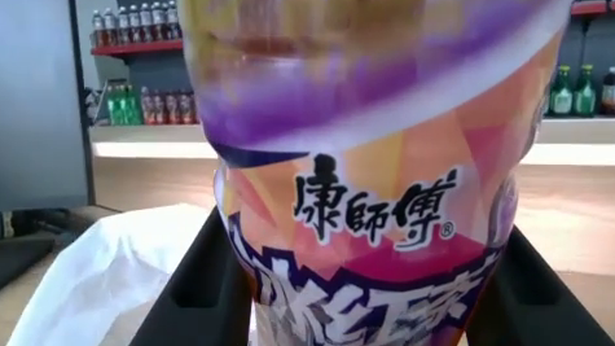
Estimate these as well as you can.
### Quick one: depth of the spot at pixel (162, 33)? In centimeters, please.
183.4

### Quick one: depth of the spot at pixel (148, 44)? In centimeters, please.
183.9

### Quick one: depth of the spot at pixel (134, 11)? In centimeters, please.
186.3

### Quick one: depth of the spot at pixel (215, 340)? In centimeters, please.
7.2

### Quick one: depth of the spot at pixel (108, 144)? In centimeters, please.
58.8

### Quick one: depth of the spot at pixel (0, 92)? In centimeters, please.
59.1

